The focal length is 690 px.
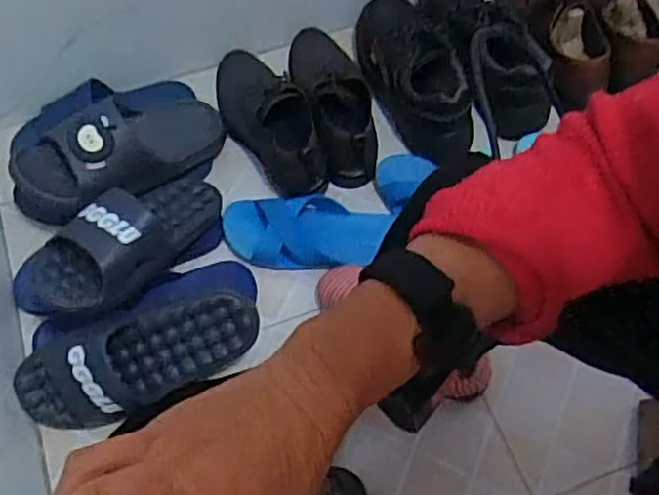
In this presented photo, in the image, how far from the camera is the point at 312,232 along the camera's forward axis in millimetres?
892

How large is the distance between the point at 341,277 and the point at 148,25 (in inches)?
19.64

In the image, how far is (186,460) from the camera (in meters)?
0.286

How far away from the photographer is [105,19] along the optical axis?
0.998m

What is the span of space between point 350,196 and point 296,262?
0.476 ft

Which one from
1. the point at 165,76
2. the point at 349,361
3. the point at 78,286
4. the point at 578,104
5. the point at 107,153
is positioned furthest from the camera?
the point at 165,76

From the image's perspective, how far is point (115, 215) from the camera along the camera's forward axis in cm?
78.4

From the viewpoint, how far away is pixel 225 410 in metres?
0.306

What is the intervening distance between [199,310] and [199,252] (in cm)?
14.6

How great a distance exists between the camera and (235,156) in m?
0.992

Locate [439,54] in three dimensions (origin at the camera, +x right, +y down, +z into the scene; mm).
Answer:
(155, -272, 975)

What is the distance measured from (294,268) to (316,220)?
69 millimetres

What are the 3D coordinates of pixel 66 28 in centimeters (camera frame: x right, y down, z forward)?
(-37.2, -31.0, 98.1)

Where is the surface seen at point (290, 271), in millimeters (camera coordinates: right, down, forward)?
(-51, 32, 901)

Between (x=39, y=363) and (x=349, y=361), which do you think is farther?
(x=39, y=363)

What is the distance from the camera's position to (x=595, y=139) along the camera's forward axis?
1.170 feet

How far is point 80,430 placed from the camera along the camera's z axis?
2.663 feet

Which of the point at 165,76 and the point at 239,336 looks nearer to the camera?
the point at 239,336

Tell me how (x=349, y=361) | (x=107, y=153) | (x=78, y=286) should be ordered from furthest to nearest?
(x=107, y=153) > (x=78, y=286) > (x=349, y=361)

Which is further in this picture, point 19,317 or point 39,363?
point 19,317

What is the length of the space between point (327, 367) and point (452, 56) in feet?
2.474

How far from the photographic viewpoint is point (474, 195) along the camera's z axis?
0.368m

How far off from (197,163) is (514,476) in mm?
575
